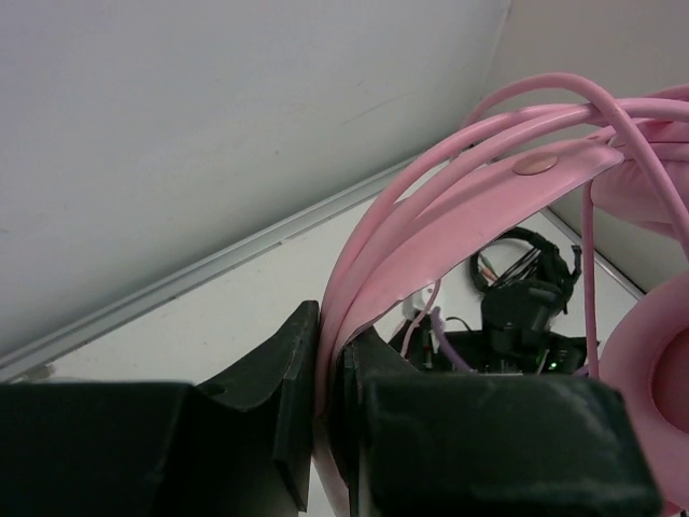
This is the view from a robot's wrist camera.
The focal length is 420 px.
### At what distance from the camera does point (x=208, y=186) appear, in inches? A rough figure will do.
26 in

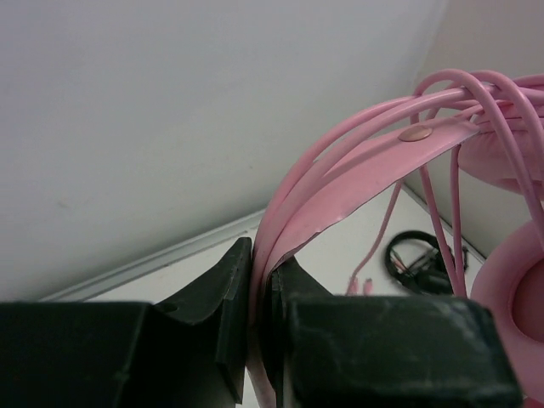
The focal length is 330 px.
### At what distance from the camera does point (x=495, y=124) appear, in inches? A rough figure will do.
5 in

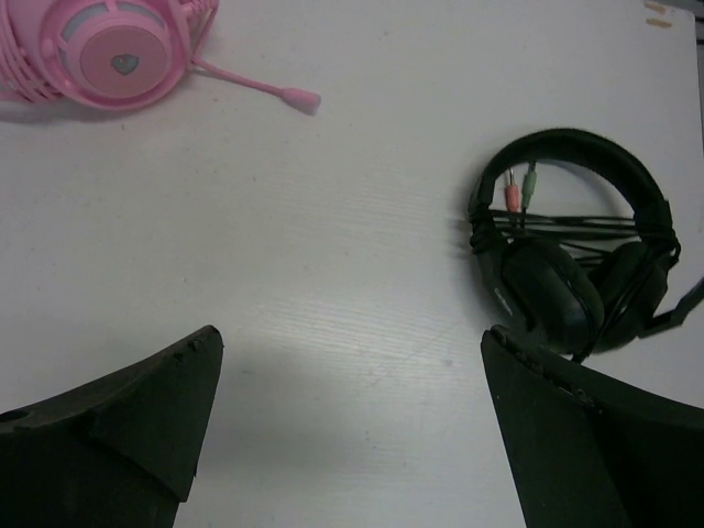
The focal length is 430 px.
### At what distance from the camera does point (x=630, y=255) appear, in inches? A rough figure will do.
13 in

